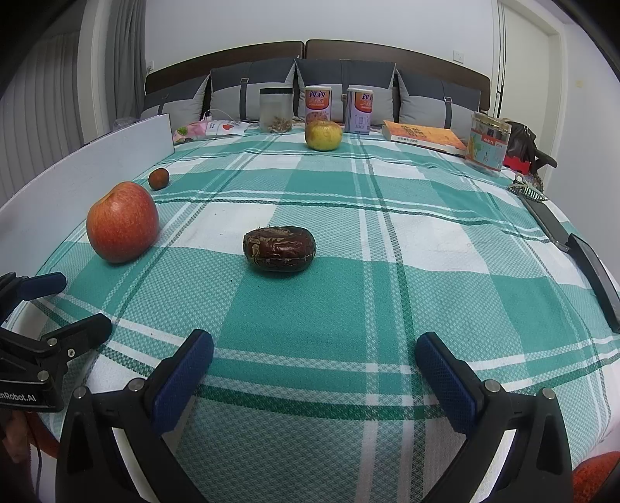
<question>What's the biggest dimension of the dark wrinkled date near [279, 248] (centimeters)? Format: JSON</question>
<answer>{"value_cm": 4.3}</answer>
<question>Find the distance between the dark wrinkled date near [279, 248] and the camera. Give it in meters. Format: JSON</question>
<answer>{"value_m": 0.130}</answer>
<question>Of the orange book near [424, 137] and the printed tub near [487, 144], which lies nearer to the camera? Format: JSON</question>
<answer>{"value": "printed tub"}</answer>
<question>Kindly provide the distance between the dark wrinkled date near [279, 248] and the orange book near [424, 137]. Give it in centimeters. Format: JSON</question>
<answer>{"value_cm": 51.9}</answer>
